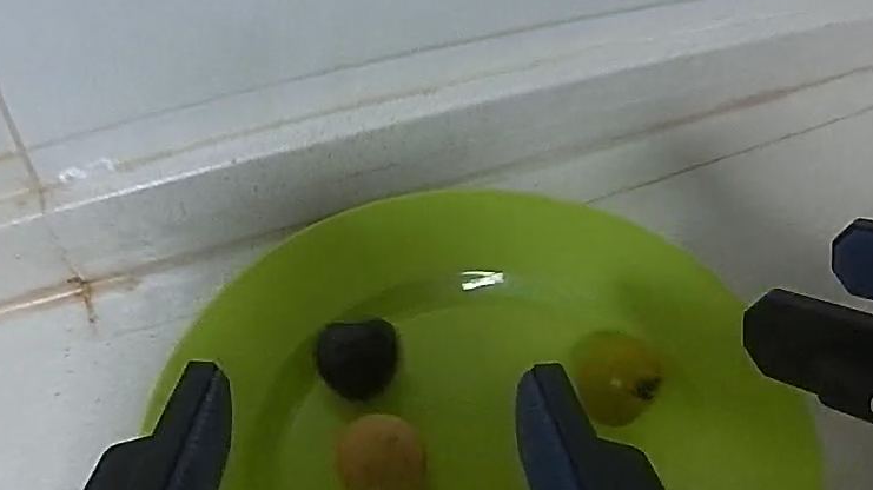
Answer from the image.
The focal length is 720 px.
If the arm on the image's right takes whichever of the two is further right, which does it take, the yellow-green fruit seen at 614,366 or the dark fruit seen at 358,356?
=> the yellow-green fruit
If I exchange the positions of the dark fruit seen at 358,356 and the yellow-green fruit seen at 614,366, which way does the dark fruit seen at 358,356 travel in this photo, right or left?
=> right
